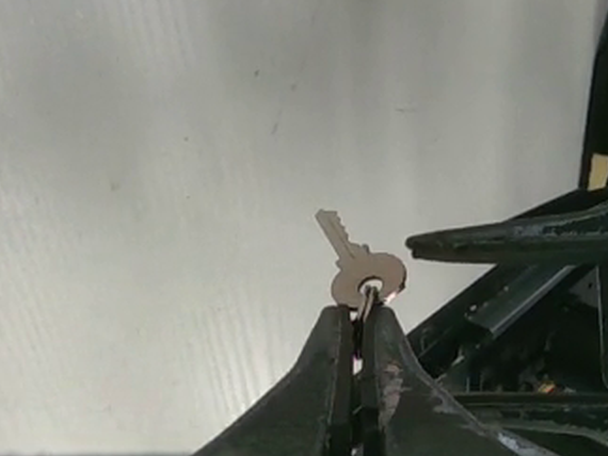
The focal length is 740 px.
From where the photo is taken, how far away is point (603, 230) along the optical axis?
0.159 m

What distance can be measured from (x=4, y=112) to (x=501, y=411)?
16.3 cm

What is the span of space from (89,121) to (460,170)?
8.77 inches

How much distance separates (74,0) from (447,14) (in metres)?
0.192

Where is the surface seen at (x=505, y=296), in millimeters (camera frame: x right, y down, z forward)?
(136, 46, 487)

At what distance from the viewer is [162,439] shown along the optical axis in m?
0.304

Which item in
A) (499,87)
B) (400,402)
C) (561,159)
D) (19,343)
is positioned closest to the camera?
(400,402)

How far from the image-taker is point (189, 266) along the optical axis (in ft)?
0.942

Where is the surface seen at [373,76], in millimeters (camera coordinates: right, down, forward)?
(32, -68, 329)

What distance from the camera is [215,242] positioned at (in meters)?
0.293

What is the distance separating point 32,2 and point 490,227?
5.79 inches

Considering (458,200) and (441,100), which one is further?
(458,200)

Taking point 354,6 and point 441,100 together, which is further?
point 441,100

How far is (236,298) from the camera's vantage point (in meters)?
0.310

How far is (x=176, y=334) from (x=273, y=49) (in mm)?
117

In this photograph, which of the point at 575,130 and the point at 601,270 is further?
the point at 575,130

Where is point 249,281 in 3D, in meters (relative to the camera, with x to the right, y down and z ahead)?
(-0.022, 0.022, 0.312)

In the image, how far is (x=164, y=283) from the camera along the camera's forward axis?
282 mm

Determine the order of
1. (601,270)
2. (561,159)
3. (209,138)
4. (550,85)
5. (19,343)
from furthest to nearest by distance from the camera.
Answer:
(561,159) → (550,85) → (209,138) → (19,343) → (601,270)

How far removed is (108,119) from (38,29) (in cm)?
3.6

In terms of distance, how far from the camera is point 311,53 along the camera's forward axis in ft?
0.982

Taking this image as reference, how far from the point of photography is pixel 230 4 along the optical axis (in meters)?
0.266

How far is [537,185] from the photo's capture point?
47.2 centimetres
